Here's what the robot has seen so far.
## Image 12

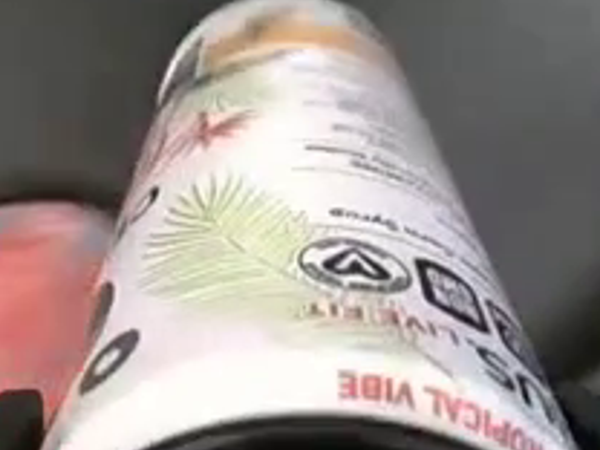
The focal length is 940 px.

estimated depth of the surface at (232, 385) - 3.1 inches.
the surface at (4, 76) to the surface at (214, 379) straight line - 6.4 inches.
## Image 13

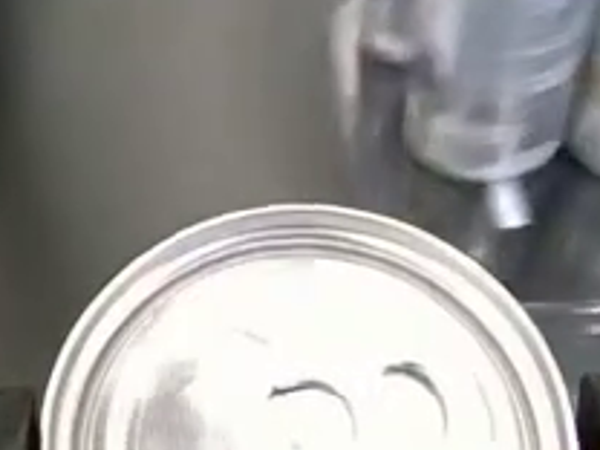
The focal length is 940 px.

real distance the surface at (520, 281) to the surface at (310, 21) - 6.3 inches.
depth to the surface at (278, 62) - 16.1 inches.
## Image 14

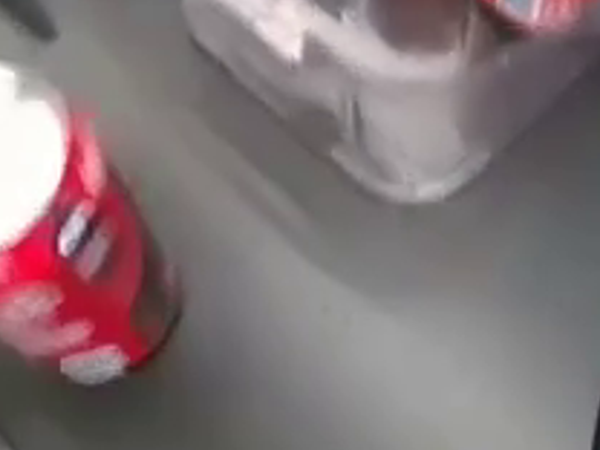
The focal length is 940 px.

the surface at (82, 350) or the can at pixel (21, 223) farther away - The surface at (82, 350).
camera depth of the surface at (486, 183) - 14.0 inches.
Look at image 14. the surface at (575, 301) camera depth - 13.2 inches.
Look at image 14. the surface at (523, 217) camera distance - 13.7 inches.
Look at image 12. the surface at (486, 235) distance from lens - 9.5 inches.
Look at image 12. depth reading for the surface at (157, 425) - 3.0 inches.
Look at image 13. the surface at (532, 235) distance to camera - 13.6 inches.
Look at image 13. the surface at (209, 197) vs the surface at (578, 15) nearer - The surface at (578, 15).
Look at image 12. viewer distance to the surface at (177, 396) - 3.1 inches.
